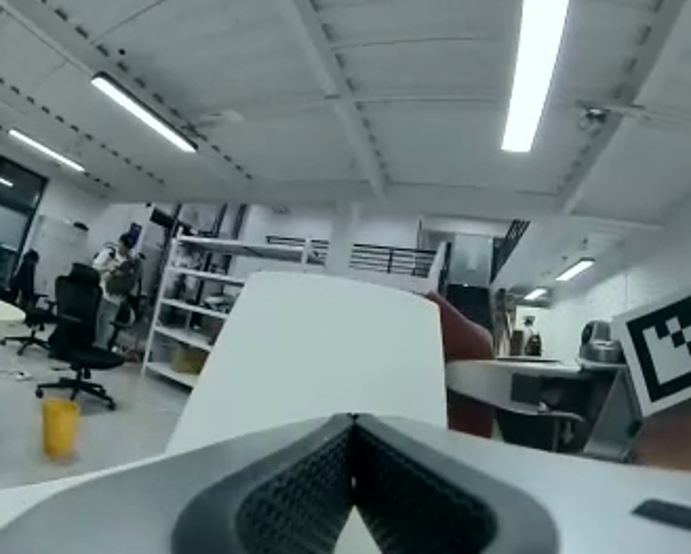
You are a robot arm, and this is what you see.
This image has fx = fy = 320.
| depth reading for the shade @ <323, 350> | 17 centimetres |
| the point at <571, 180> observed depth | 252 centimetres |
| distance camera to the point at <628, 266> | 314 centimetres |
| the point at <614, 300> vs the point at <274, 300> depth delta | 324 centimetres |
| more remote of the point at <422, 371> and the point at <72, 119> | the point at <72, 119> |
| Euclidean the point at <571, 180>–the shade @ <323, 350> | 330 centimetres |
| the point at <614, 300>–the point at <354, 319> distance | 478 centimetres |
